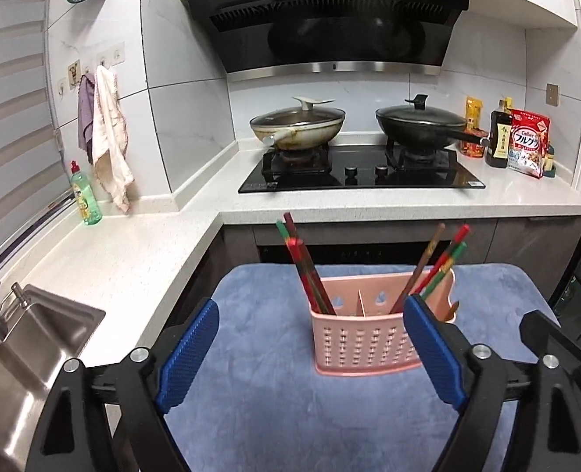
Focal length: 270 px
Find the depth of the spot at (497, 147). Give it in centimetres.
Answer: About 75.0 centimetres.
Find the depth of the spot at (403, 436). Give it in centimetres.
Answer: About 25.5 centimetres.
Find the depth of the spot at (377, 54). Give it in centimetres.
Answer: About 81.5 centimetres.
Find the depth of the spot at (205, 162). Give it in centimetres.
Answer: About 89.9 centimetres.
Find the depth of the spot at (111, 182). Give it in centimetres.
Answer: About 65.6 centimetres.
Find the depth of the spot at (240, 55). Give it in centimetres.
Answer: About 86.9 centimetres.
